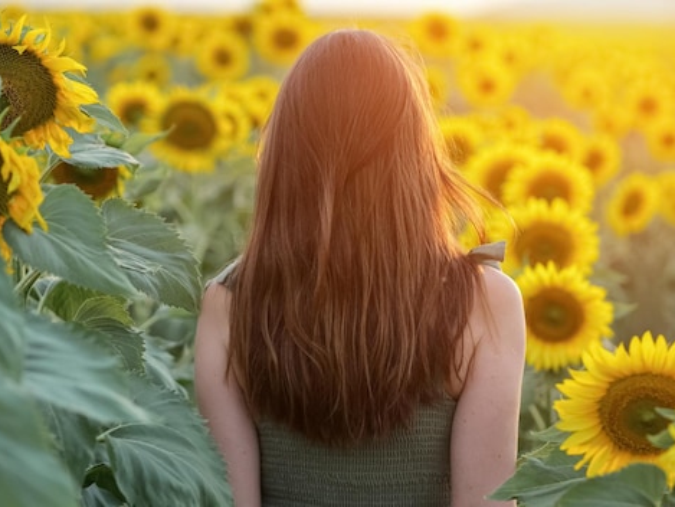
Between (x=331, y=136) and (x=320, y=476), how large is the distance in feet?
1.72

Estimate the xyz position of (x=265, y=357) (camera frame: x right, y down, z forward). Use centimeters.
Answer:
(-11, 16, 204)

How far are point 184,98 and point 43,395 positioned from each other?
13.3ft

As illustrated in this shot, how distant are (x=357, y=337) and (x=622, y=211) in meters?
3.77

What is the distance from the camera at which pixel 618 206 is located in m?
5.60

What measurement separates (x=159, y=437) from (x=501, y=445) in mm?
631

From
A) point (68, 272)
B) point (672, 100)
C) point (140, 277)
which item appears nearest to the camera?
point (68, 272)

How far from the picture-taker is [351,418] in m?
2.04

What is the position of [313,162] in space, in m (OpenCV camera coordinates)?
(-0.04, -0.14, 2.06)

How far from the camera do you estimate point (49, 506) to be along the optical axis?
0.98 meters

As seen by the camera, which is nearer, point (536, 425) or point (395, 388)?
point (395, 388)

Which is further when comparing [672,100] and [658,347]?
[672,100]

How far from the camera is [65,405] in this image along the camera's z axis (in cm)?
114

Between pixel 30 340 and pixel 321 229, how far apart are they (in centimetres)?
84

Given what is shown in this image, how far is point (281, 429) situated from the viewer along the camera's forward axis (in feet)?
6.92

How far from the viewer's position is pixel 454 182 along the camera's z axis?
87.0 inches

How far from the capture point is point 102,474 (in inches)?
69.5

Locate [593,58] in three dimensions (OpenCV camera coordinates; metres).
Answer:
(1.95, -1.48, 10.38)

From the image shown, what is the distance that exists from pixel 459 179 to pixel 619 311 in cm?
113

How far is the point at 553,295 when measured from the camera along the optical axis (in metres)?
3.00

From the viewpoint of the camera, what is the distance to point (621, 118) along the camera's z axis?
7525 millimetres

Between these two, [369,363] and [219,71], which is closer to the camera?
[369,363]

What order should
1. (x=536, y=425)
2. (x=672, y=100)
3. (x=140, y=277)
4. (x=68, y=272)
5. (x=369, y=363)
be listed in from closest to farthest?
1. (x=68, y=272)
2. (x=140, y=277)
3. (x=369, y=363)
4. (x=536, y=425)
5. (x=672, y=100)
